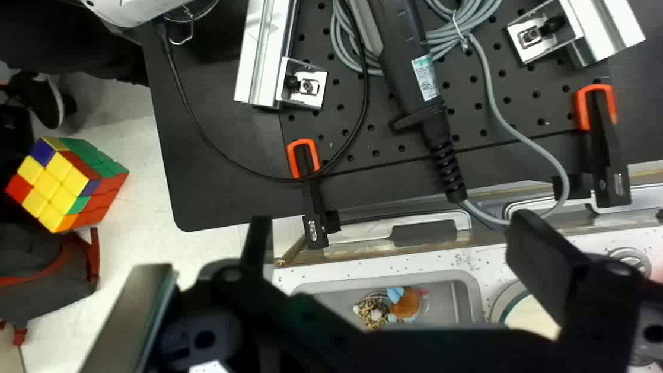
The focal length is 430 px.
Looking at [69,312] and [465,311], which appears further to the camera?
[69,312]

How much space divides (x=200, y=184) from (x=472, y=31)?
324 millimetres

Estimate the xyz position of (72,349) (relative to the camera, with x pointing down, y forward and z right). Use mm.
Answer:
(544, 1436, -864)

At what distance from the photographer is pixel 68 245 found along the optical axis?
4.189ft

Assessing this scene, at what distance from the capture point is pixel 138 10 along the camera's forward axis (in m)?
0.33

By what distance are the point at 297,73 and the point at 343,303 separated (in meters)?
0.38

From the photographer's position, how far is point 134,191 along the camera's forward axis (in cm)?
135.5

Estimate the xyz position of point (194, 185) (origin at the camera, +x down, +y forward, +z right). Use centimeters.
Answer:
(-0.1, 48.3, -15.3)

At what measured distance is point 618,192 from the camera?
1.254 feet

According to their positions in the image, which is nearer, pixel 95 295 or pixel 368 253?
pixel 368 253

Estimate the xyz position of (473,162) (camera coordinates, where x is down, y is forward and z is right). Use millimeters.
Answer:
(-24, 436, 141)

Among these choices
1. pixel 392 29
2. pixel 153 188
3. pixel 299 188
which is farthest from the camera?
pixel 153 188

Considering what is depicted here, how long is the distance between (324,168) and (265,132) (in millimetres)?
79

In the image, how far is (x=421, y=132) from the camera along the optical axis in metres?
0.42

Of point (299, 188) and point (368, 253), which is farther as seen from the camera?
point (368, 253)

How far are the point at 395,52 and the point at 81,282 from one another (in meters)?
1.31

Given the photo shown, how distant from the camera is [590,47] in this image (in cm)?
38.7

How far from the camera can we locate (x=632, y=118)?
1.344 ft

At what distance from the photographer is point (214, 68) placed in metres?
0.47

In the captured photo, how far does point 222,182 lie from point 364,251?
0.869 ft

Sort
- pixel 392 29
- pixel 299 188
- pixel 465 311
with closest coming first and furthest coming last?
pixel 392 29
pixel 299 188
pixel 465 311

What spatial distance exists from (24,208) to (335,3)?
44.92 inches

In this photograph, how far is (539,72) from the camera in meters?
0.42
